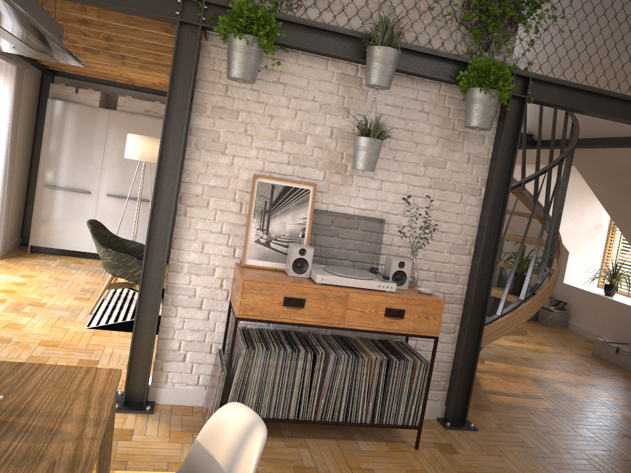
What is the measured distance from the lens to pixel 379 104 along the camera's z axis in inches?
142

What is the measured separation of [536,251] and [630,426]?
1.65 meters

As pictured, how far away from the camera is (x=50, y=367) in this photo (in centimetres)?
195

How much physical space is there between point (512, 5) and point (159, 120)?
194 inches

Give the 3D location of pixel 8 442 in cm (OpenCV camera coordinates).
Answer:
(-82, 61, 145)

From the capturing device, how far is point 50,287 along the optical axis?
18.5 ft

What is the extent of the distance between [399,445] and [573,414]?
75.2 inches

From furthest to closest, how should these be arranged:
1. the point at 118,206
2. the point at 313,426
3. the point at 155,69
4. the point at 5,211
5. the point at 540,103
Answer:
the point at 118,206 → the point at 5,211 → the point at 155,69 → the point at 540,103 → the point at 313,426

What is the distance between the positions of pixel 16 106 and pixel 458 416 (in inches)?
226

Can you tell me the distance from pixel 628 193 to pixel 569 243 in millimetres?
2385

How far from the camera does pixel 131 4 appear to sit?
3.16 m

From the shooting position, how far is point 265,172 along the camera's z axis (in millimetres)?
3484

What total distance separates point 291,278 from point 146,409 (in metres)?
1.20

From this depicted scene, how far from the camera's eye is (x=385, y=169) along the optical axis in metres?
3.67

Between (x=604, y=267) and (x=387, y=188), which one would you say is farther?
(x=604, y=267)

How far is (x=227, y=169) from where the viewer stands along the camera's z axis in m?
3.42

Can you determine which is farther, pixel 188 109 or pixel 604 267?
pixel 604 267

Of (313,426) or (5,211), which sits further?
(5,211)

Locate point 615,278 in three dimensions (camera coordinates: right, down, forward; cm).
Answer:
(409, 88, 743)

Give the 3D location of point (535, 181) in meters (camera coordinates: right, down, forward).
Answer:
(2.18, -0.32, 5.41)

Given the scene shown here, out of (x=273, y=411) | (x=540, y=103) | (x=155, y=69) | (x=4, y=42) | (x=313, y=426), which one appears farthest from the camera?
(x=155, y=69)

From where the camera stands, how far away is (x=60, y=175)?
7.05 meters

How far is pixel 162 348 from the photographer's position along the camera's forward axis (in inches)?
136
